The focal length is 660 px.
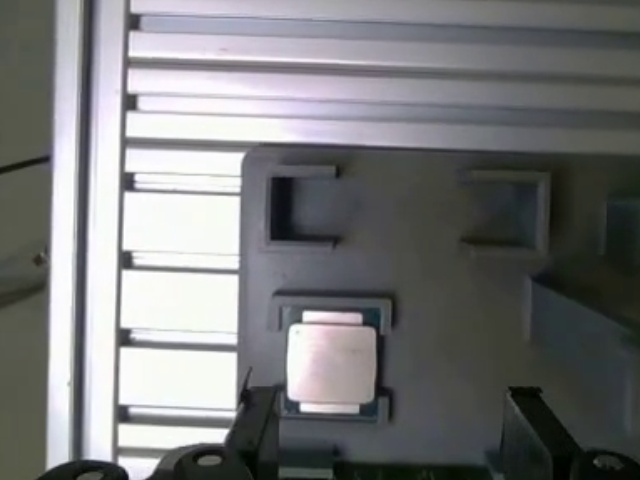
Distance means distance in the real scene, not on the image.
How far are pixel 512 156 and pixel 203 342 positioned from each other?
180 millimetres

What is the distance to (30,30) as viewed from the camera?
1159 millimetres

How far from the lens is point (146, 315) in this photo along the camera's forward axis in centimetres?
33.9

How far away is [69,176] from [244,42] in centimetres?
11.0

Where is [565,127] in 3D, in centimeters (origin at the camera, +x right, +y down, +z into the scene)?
(12.2, -5.5, 32.0)

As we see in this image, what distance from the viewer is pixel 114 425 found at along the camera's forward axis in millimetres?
346

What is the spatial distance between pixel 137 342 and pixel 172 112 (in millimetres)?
118

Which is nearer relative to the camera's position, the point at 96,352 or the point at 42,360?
the point at 96,352

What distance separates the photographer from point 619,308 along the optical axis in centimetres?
32.1

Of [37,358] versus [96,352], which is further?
[37,358]

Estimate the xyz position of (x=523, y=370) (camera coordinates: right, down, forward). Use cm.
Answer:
(10.1, 6.4, 32.5)

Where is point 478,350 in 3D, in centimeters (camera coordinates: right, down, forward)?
(7.8, 5.4, 32.6)

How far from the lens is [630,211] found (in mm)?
289

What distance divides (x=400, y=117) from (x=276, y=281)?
10.1 centimetres

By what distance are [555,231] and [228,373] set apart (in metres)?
0.178

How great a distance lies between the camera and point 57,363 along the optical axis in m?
0.341

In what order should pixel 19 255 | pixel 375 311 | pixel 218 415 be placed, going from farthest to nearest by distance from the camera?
pixel 19 255 > pixel 218 415 > pixel 375 311

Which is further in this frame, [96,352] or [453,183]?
[96,352]

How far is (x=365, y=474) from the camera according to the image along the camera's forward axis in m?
0.326

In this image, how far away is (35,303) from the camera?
1194 mm

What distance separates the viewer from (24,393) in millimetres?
1209

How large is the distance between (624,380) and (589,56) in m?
0.187

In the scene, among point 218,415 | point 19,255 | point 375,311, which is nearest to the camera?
point 375,311
